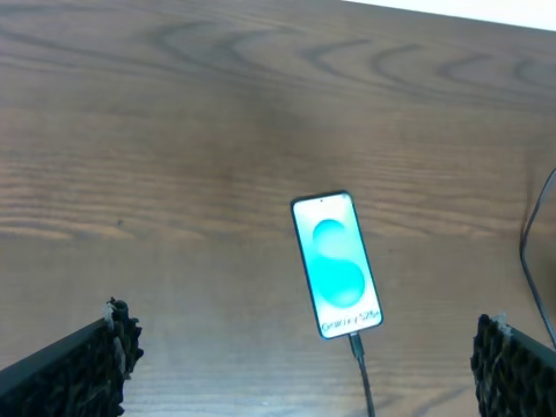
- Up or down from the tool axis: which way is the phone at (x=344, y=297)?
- down
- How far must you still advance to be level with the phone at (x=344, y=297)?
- 26.2 cm
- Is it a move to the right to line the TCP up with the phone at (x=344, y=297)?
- yes
